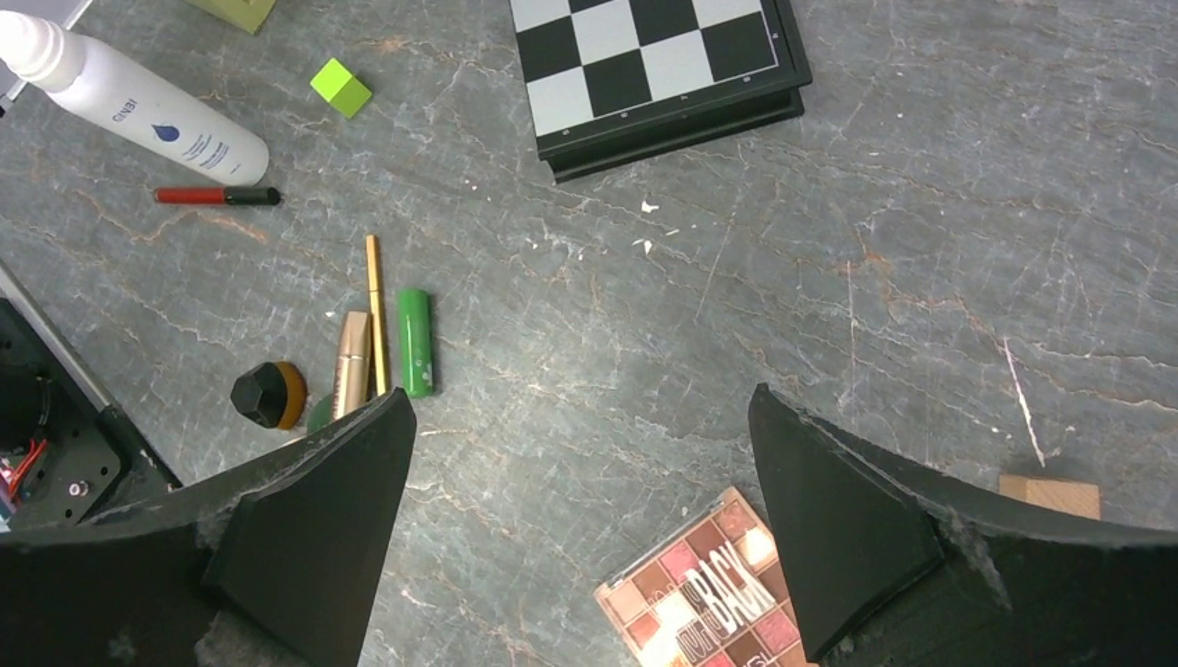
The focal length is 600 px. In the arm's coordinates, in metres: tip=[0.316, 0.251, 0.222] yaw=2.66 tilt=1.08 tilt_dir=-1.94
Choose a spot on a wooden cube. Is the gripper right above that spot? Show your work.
Wooden cube: pixel (1066, 496)
Where the gripper would land: (657, 426)
Offset right in the image ≈ 0.193 m
Offset up in the image ≈ -0.036 m
Image right, in the arm's axes = (cos(yaw), sin(yaw)) = (cos(2.66), sin(2.66)) = (-0.886, 0.463)
Image up, in the arm's axes = (-sin(yaw), cos(yaw)) = (-0.463, -0.886)
Move = offset right × image right + offset up × image up = 0.193 × (-0.886, 0.463) + (-0.036) × (-0.463, -0.886) = (-0.154, 0.121) m
Target = tip + move = (0.316, 0.251) + (-0.154, 0.121) = (0.162, 0.372) m
Distance to move = √((-0.154)² + 0.121²) = 0.196 m
Lined up (within 0.02 m)? 0.196 ≥ 0.02, so no
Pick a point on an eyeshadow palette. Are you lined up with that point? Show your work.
Eyeshadow palette: pixel (698, 607)
Where the gripper would land: (657, 426)
Offset right in the image ≈ 0.020 m
Offset up in the image ≈ -0.098 m
Image right, in the arm's axes = (cos(yaw), sin(yaw)) = (cos(2.66), sin(2.66)) = (-0.886, 0.463)
Image up, in the arm's axes = (-sin(yaw), cos(yaw)) = (-0.463, -0.886)
Move = offset right × image right + offset up × image up = 0.020 × (-0.886, 0.463) + (-0.098) × (-0.463, -0.886) = (0.028, 0.096) m
Target = tip + move = (0.316, 0.251) + (0.028, 0.096) = (0.344, 0.347) m
Distance to move = √(0.028² + 0.096²) = 0.100 m
Lined up (within 0.02 m)? 0.100 ≥ 0.02, so no
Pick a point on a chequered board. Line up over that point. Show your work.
Chequered board: pixel (616, 54)
Where the gripper would land: (657, 426)
Offset right in the image ≈ -0.015 m
Offset up in the image ≈ 0.214 m
Image right, in the arm's axes = (cos(yaw), sin(yaw)) = (cos(2.66), sin(2.66)) = (-0.886, 0.463)
Image up, in the arm's axes = (-sin(yaw), cos(yaw)) = (-0.463, -0.886)
Move = offset right × image right + offset up × image up = -0.015 × (-0.886, 0.463) + 0.214 × (-0.463, -0.886) = (-0.086, -0.197) m
Target = tip + move = (0.316, 0.251) + (-0.086, -0.197) = (0.230, 0.054) m
Distance to move = √((-0.086)² + (-0.197)²) = 0.215 m
Lined up before the move (within 0.02 m)? 0.215 ≥ 0.02, so no
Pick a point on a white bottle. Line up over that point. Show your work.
White bottle: pixel (96, 82)
Where the gripper would land: (657, 426)
Offset right in the image ≈ -0.288 m
Offset up in the image ≈ 0.184 m
Image right, in the arm's axes = (cos(yaw), sin(yaw)) = (cos(2.66), sin(2.66)) = (-0.886, 0.463)
Image up, in the arm's axes = (-sin(yaw), cos(yaw)) = (-0.463, -0.886)
Move = offset right × image right + offset up × image up = -0.288 × (-0.886, 0.463) + 0.184 × (-0.463, -0.886) = (0.170, -0.296) m
Target = tip + move = (0.316, 0.251) + (0.170, -0.296) = (0.486, -0.045) m
Distance to move = √(0.170² + (-0.296)²) = 0.341 m
Lined up before the move (within 0.02 m)? 0.341 ≥ 0.02, so no
